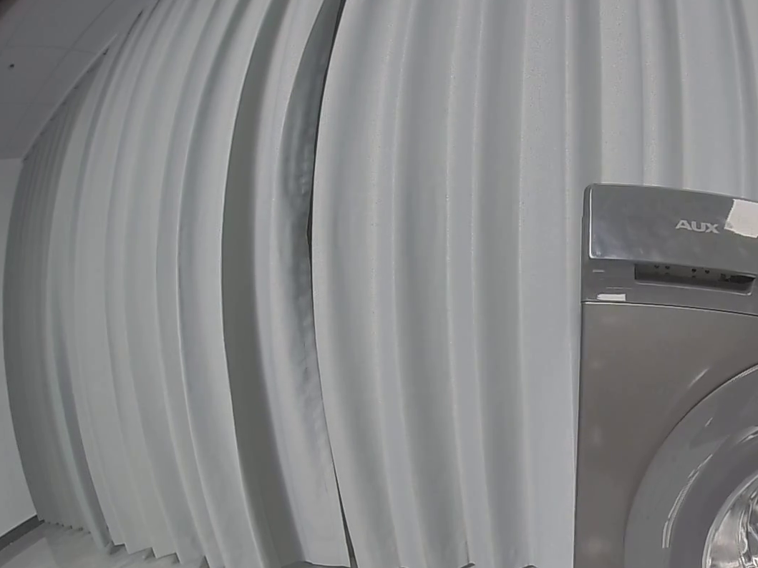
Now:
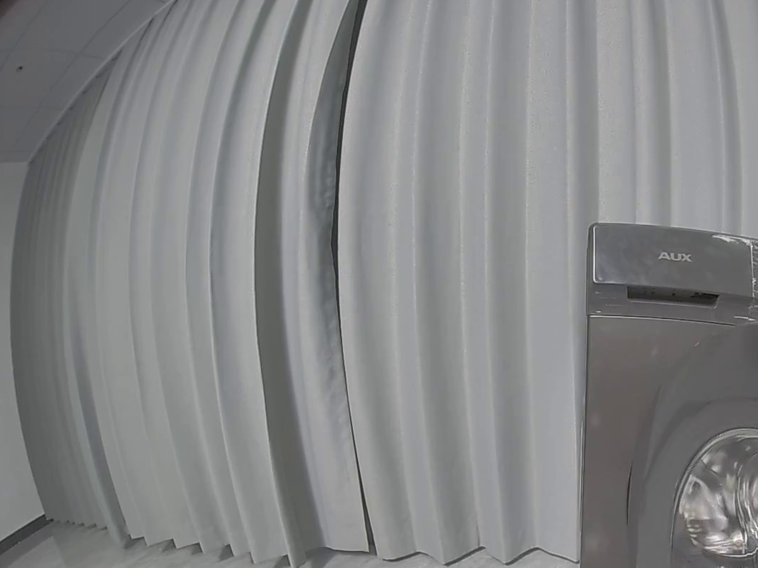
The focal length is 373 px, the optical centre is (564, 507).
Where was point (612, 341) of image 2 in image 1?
[615, 336]
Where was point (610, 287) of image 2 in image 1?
[611, 263]
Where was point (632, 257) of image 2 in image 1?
[640, 226]
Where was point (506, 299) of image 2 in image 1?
[496, 290]
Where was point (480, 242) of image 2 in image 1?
[467, 226]
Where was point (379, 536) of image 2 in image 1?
[360, 551]
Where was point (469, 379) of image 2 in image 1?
[455, 380]
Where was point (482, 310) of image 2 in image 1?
[468, 303]
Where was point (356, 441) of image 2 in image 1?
[333, 448]
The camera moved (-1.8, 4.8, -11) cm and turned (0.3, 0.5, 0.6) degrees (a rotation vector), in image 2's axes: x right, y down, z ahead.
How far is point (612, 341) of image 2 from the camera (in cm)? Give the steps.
In image 1: (615, 336)
Lens distortion: too large to triangulate
Estimated depth ≈ 46.2 cm
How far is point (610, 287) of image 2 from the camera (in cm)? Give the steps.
In image 1: (611, 263)
Lens distortion: too large to triangulate
Estimated depth ≈ 42.8 cm
